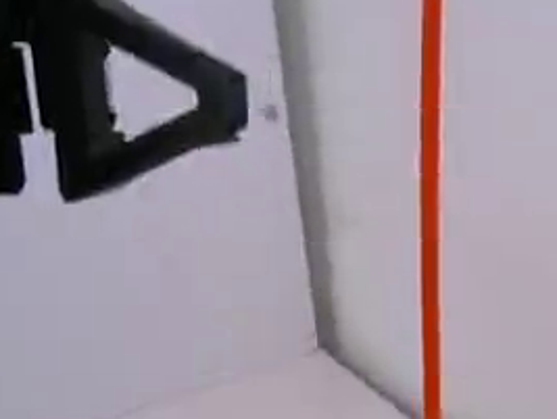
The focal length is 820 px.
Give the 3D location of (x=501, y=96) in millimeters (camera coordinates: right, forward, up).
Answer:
(174, 637, 89)

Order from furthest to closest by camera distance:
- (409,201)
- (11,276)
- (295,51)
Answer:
(295,51) > (11,276) > (409,201)

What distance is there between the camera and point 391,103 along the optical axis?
0.795 m

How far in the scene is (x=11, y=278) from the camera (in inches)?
34.17

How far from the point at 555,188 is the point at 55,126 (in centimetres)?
42.9

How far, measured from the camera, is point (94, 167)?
0.264 meters

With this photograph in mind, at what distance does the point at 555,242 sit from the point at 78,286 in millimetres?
509

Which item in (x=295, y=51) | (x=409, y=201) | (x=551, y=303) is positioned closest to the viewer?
(x=551, y=303)

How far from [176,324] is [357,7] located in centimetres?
39.9

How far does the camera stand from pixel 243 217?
3.143ft

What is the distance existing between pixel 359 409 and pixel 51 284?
0.346 metres

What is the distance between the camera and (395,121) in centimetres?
79.8

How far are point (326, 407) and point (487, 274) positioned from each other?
0.942ft

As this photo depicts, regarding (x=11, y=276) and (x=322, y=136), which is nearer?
(x=11, y=276)

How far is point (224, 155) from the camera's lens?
93.2 centimetres

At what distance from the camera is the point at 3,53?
0.265m

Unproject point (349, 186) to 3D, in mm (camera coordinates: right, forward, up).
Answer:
(79, 914, 25)

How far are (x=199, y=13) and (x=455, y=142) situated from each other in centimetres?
32.4

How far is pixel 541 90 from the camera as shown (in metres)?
0.591

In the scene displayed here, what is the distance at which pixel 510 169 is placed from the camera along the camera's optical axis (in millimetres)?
645

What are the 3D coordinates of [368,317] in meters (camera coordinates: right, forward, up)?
(0.103, 0.941, -0.125)
